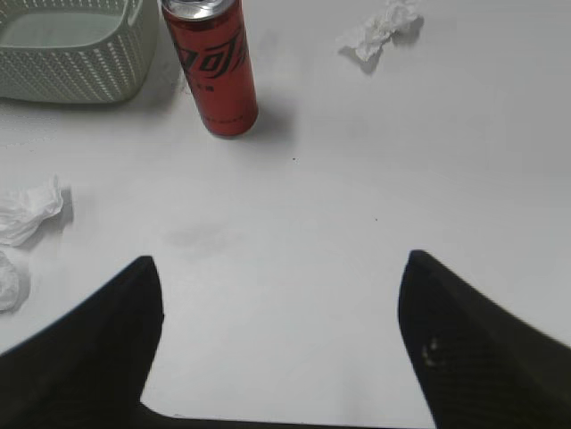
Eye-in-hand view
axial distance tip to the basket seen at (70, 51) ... 28 cm
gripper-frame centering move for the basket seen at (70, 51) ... left by 17 cm, up by 3 cm
